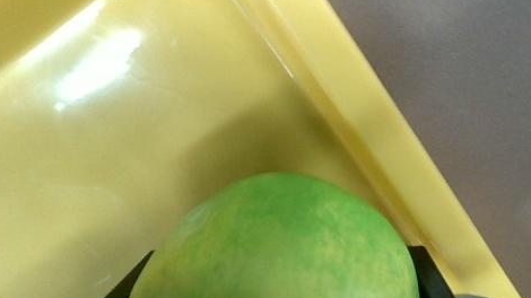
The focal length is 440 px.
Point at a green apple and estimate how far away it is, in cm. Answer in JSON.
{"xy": [283, 272], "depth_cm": 10.0}
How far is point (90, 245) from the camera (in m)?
0.167
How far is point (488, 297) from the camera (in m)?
0.145
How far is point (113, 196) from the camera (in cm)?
16.1
